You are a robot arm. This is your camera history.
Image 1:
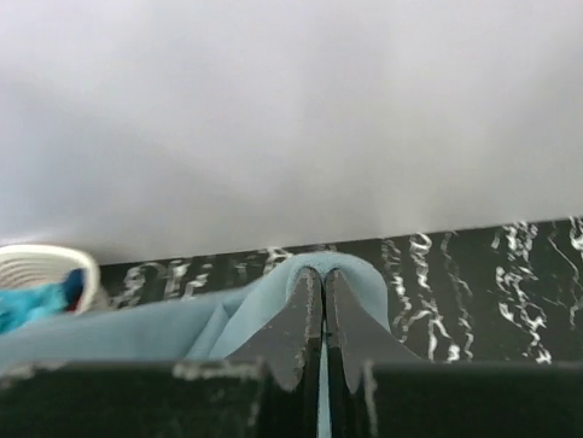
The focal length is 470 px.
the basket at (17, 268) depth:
753 millimetres
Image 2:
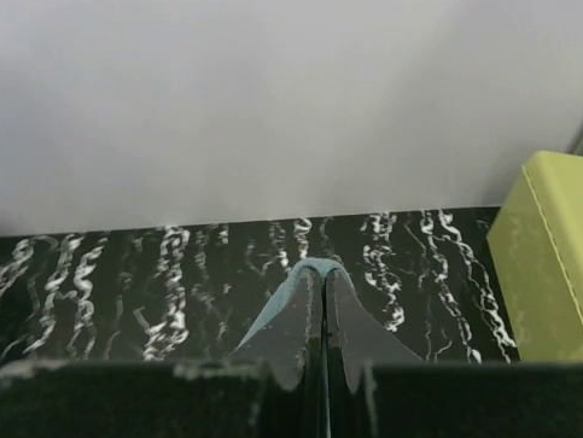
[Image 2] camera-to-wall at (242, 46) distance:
570 millimetres
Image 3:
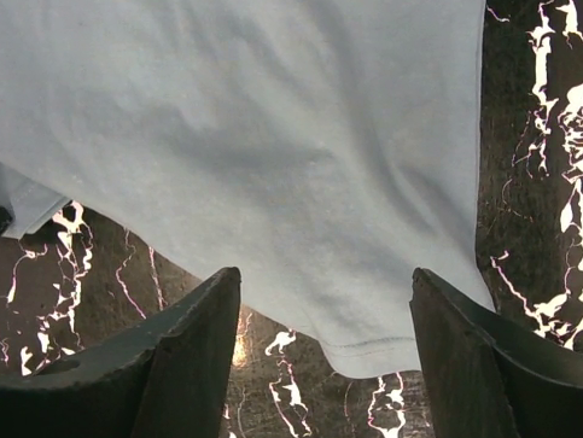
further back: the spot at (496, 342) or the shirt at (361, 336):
the shirt at (361, 336)
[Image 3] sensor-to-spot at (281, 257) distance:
268 millimetres
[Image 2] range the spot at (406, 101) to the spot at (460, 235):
277 millimetres
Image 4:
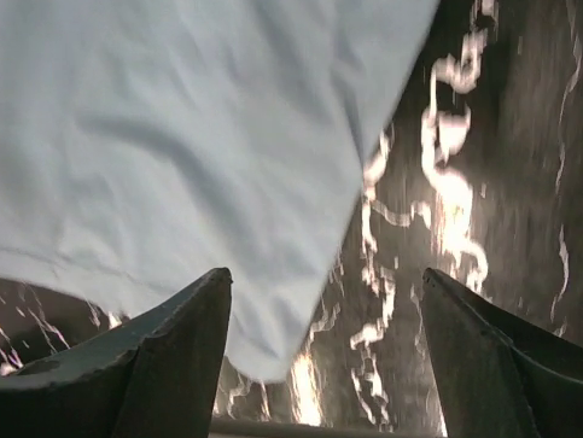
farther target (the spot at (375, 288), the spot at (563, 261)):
the spot at (375, 288)
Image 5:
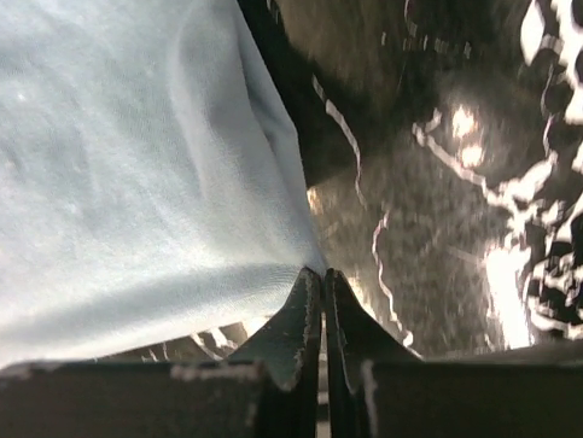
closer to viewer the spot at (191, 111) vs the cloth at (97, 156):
the spot at (191, 111)
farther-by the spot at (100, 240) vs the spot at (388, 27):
43 millimetres
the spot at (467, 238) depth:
185 millimetres
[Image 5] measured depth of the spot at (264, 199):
148 millimetres
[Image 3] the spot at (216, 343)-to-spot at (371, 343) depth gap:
146 millimetres
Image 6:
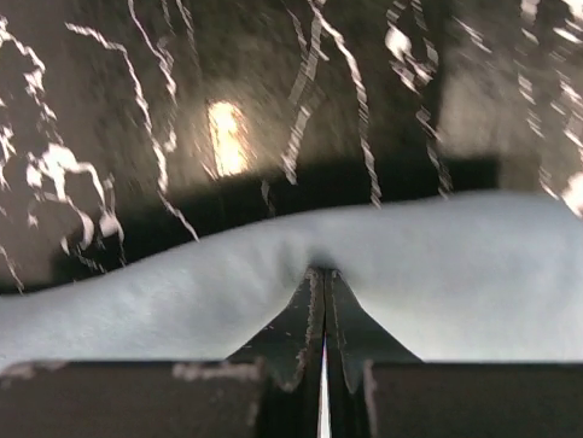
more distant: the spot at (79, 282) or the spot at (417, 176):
the spot at (79, 282)
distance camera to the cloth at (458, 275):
153 millimetres
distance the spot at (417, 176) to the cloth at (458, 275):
38 millimetres
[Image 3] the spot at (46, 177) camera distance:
287 millimetres
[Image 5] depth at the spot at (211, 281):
171 millimetres
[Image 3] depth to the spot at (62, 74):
278 millimetres
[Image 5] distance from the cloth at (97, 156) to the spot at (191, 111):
47 millimetres
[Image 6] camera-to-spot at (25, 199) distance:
198 millimetres
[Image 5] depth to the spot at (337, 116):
167 millimetres
